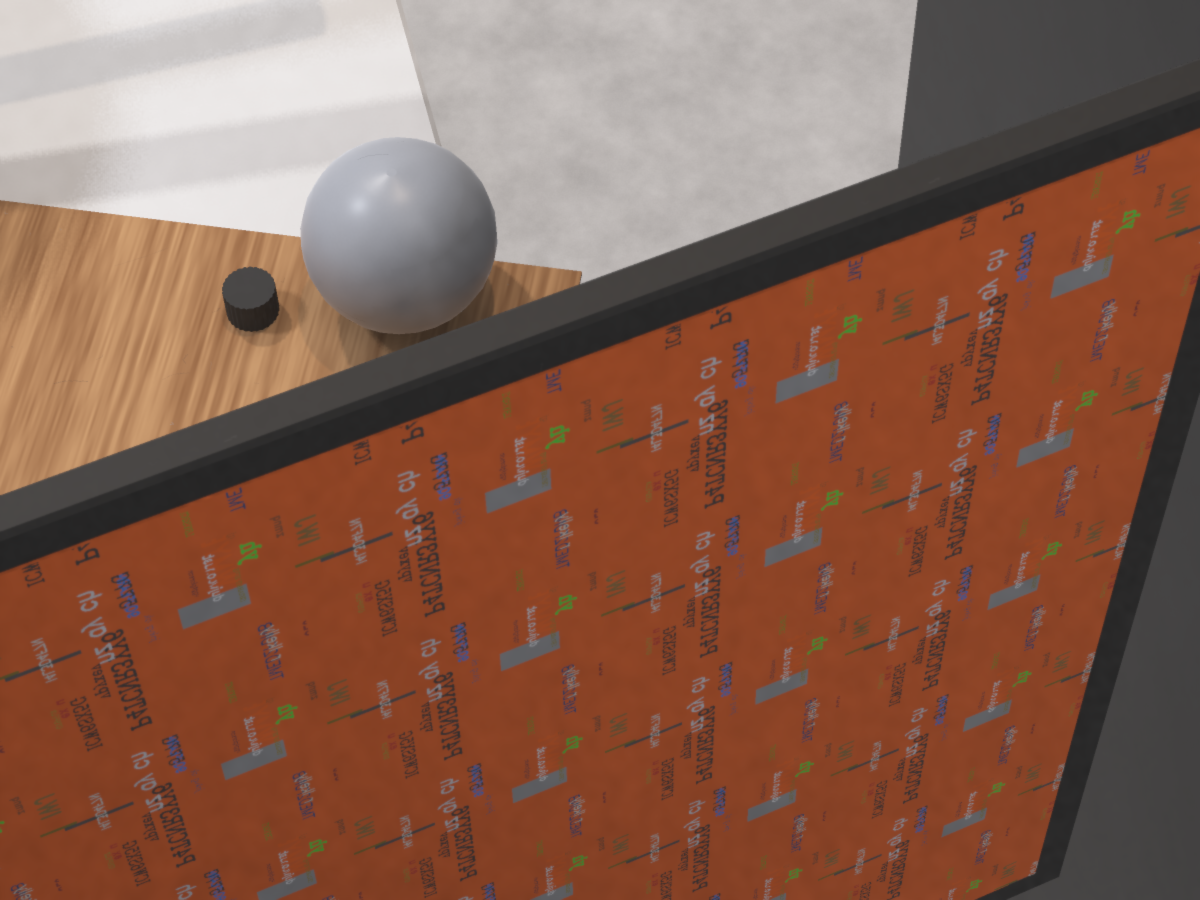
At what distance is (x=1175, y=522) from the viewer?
1.14 m

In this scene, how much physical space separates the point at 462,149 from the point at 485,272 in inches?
51.75

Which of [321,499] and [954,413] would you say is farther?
[954,413]

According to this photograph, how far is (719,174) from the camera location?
218.5 centimetres

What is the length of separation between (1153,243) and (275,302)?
488 mm

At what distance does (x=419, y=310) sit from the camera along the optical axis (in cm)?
89.3

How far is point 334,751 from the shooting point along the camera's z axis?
1.659ft

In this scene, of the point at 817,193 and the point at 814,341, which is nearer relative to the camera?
the point at 814,341

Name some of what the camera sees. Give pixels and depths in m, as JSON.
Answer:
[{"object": "ball", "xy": [398, 235], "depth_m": 0.879}]

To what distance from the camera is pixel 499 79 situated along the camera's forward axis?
2244 millimetres

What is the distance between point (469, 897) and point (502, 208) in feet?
5.30

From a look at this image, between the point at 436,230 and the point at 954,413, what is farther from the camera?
the point at 436,230

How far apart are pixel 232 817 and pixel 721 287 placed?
5.74 inches

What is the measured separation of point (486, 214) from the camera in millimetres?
899

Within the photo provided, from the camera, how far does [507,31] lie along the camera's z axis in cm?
227.4

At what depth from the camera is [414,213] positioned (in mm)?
879

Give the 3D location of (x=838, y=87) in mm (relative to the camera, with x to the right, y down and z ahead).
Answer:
(195, -296, 2234)

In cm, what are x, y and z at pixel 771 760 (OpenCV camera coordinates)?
(3.7, 6.7, 59.0)
